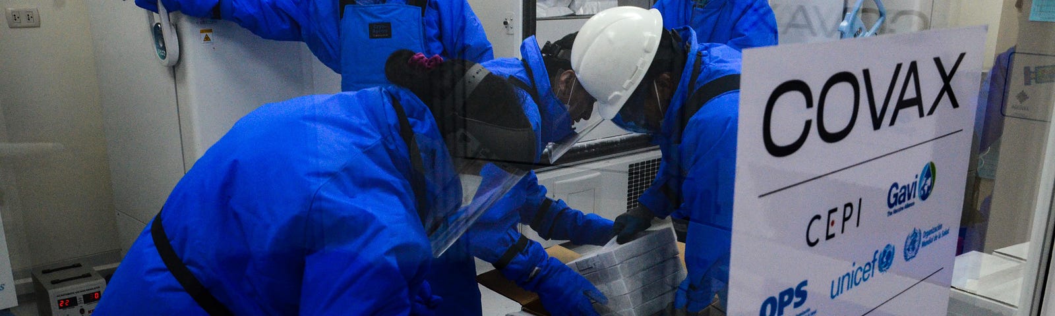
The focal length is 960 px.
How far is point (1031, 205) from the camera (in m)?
2.771
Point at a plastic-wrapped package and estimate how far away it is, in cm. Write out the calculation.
Location: (625, 251)
Opposite edges: (572, 268), (673, 235)
Span in the image = sqrt((673 - 572)**2 + (268 - 235)**2) = 106 px
True span ~ 26.5 cm
Distance from the camera = focal length * true span / span in the image = 960 * 26.5 / 106 = 240.0 cm
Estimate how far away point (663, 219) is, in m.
2.305
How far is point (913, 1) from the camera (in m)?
2.245
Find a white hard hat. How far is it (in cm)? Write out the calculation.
Location: (615, 54)
Opposite edges: (594, 105), (637, 8)
Span in the image = sqrt((637 - 594)**2 + (105 - 8)**2) = 106 px
True span ~ 24.7 cm
Distance from the camera = focal length * true span / span in the image = 960 * 24.7 / 106 = 223.7 cm
